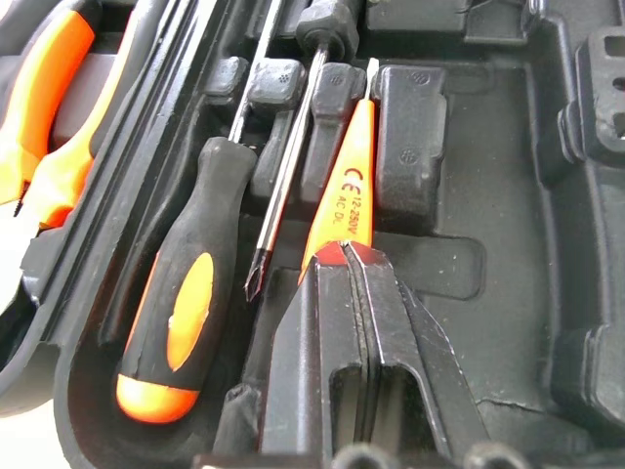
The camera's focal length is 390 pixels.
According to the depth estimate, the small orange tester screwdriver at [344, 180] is eleven centimetres from the camera.
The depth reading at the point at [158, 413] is ten centimetres.
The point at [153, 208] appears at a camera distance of twelve centimetres.
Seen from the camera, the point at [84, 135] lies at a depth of thirteen centimetres.
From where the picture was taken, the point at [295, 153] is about twelve centimetres away.
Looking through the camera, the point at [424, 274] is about twelve centimetres away.
